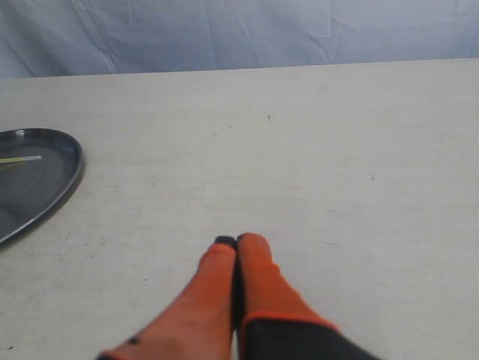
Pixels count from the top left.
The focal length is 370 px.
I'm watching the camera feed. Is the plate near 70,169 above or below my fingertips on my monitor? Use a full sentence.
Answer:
In the image, the plate near 70,169 is above the fingertips.
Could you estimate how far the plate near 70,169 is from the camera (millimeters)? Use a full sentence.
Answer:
The scene depth at the plate near 70,169 is 460 millimeters.
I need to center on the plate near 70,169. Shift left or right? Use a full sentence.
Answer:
To bring the tool in line with the plate near 70,169, nudge it left.
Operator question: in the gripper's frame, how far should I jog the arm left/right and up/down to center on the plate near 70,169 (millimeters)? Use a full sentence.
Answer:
Aligning the claw with the plate near 70,169 in gripper coordinates takes 204 millimeters left and 95 millimeters down.
